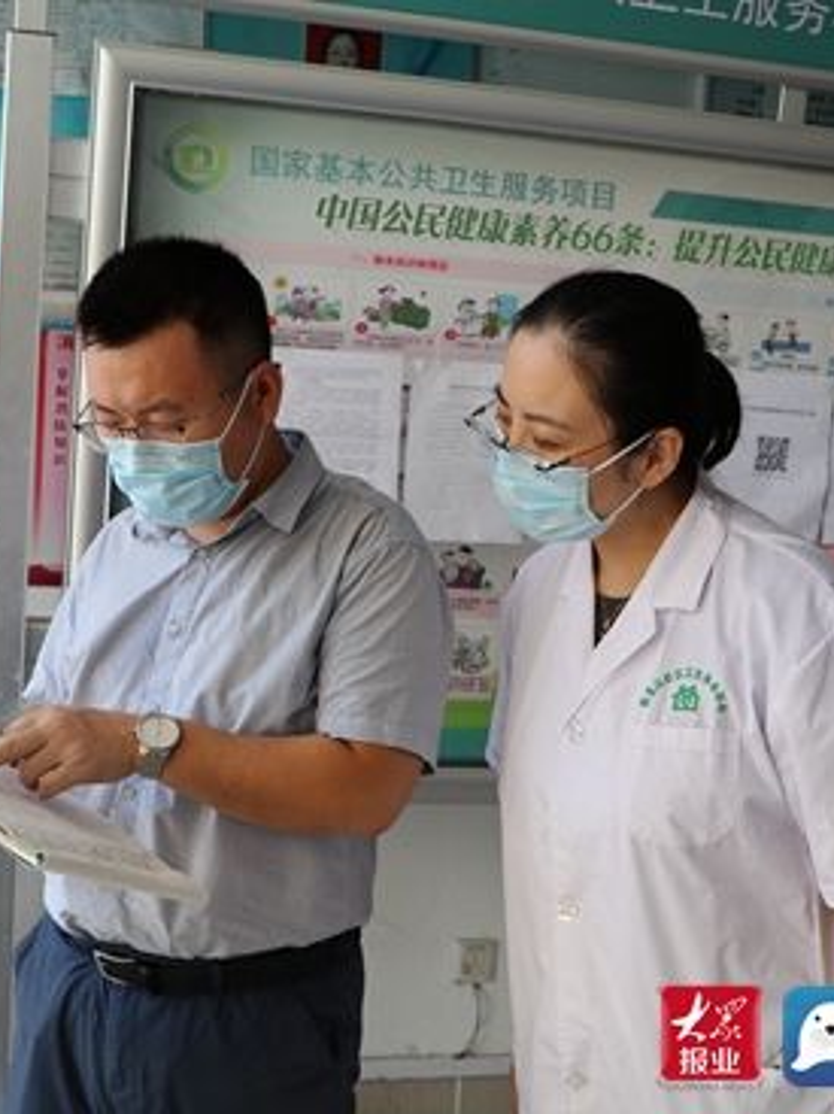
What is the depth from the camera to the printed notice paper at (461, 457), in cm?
233.4
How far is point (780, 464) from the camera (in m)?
2.473
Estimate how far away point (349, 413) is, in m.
2.275
